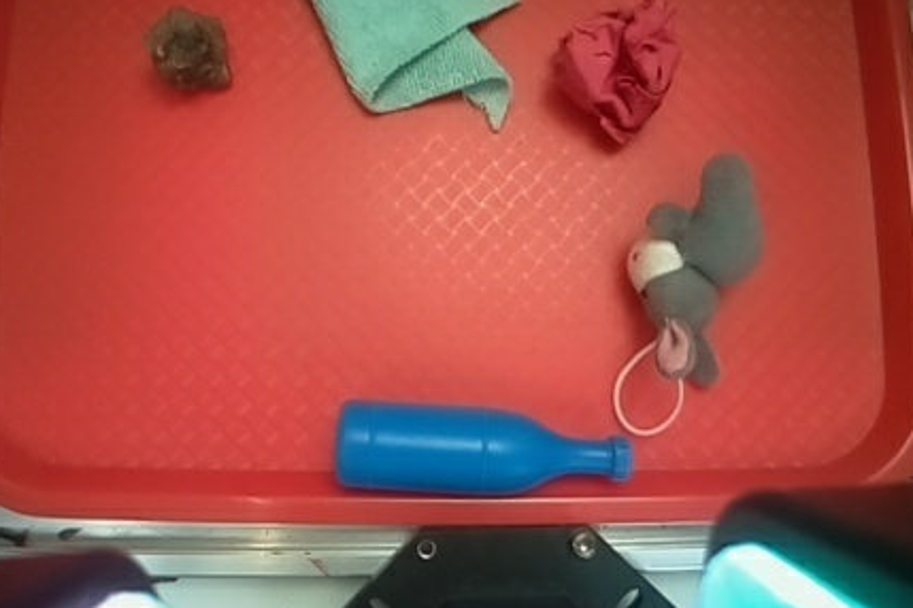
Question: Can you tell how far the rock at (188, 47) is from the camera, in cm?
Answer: 26.2 centimetres

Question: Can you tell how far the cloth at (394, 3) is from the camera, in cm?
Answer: 28.4 centimetres

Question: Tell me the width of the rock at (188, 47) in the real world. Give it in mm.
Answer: 30 millimetres

